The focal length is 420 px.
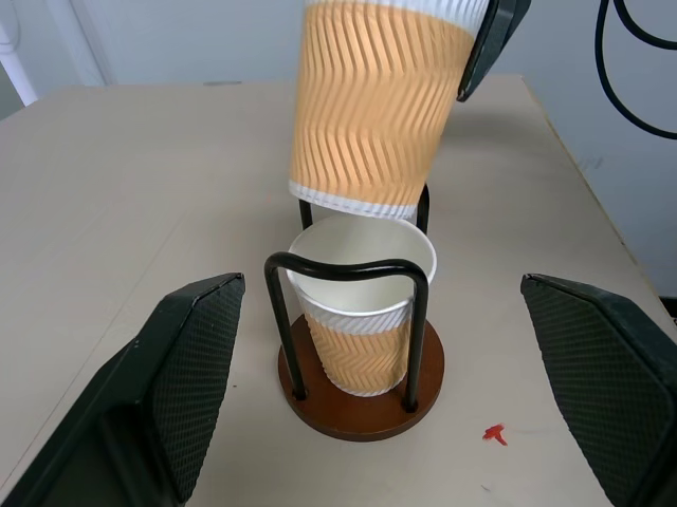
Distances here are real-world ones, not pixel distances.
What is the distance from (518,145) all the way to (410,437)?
36.3 centimetres

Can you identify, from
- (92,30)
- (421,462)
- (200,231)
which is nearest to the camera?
(421,462)

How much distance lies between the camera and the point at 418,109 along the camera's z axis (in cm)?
14.7

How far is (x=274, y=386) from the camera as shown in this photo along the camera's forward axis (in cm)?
25.7

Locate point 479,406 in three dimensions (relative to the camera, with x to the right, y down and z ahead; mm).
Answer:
(82, 87, 239)

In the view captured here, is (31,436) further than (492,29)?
Yes

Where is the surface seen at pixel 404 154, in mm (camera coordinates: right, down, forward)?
(25, -38, 156)

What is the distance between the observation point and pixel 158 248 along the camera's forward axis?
0.368m

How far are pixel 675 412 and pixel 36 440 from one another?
0.990 ft

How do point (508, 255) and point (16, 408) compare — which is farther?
point (508, 255)

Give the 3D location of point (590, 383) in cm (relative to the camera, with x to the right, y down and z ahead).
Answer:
(4.6, 2.4, 7.6)

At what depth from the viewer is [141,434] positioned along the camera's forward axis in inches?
2.36

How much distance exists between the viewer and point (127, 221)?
405 millimetres

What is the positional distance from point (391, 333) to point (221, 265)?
7.72 inches

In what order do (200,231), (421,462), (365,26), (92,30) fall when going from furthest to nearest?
(92,30)
(200,231)
(421,462)
(365,26)

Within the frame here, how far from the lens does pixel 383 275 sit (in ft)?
0.538

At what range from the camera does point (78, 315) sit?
0.314 m

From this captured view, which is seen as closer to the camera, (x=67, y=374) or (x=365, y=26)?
(x=365, y=26)

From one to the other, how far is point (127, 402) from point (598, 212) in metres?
0.406

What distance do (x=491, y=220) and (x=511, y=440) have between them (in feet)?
0.656

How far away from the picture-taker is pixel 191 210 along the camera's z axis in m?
0.409

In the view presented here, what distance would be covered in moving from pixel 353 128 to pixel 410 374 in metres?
0.125

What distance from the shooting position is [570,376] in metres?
0.083
